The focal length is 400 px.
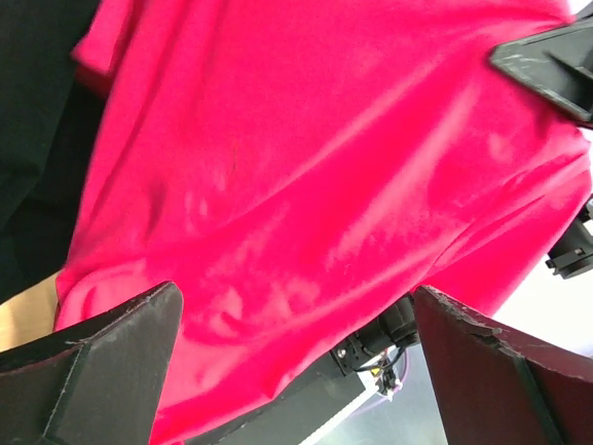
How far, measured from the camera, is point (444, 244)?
0.29m

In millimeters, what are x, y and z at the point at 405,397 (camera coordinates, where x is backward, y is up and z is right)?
(-727, -325, 203)

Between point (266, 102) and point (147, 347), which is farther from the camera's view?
point (266, 102)

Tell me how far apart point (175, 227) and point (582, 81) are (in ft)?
1.03

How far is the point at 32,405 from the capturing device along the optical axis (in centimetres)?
6.6

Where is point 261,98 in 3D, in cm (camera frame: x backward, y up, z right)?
(-29.8, 9.1, -2.6)

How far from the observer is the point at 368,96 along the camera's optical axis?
0.28m

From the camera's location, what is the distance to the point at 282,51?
28.9 centimetres

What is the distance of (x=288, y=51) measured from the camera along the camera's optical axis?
0.29 metres

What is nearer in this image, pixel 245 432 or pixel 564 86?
pixel 564 86

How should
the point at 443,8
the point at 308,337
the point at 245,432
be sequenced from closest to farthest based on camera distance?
the point at 443,8 → the point at 308,337 → the point at 245,432

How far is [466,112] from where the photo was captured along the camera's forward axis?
274 millimetres

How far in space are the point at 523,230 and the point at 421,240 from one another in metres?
0.08

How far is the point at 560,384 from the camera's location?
64 millimetres

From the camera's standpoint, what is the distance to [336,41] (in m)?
0.28

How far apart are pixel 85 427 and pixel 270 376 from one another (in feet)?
0.87

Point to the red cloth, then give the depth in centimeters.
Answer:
(313, 160), 29.7 centimeters

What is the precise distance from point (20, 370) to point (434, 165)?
0.890 ft
